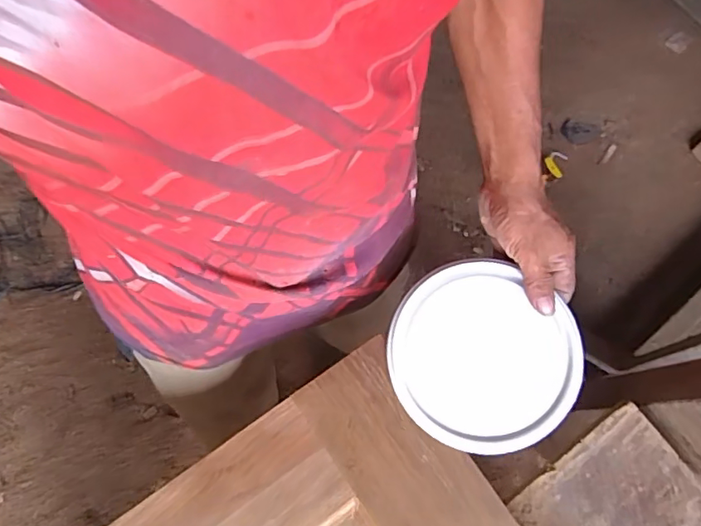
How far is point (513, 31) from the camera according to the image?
16.80 inches

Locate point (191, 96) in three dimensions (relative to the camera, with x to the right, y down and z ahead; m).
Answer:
(-0.071, -0.075, 0.243)

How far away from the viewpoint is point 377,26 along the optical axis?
0.251 m

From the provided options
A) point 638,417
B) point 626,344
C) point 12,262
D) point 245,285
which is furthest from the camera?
point 12,262

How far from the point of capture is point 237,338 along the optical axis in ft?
1.776

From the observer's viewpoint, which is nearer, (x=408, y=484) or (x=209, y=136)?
(x=209, y=136)

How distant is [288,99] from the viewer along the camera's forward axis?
0.262 m

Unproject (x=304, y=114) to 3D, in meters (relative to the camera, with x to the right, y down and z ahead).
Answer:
(-0.024, -0.076, 0.276)

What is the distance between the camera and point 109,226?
0.346 meters

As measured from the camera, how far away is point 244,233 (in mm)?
360

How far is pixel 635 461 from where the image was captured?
20.37 inches

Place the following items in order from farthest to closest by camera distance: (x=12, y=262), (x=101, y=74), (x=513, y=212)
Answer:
(x=12, y=262), (x=513, y=212), (x=101, y=74)

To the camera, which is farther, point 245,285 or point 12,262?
point 12,262

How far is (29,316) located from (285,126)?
4.314 feet

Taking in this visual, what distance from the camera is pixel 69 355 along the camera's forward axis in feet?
4.279

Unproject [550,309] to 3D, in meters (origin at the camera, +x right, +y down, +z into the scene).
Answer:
(0.188, 0.044, 0.501)

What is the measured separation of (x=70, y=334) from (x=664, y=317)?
139.6 centimetres

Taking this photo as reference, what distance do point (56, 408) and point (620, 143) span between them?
1598 millimetres

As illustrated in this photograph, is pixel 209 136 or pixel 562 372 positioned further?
pixel 562 372

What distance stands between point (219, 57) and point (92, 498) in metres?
1.266

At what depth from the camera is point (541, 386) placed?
497 mm

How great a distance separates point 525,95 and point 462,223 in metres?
0.948

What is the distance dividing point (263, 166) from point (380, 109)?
0.074 meters
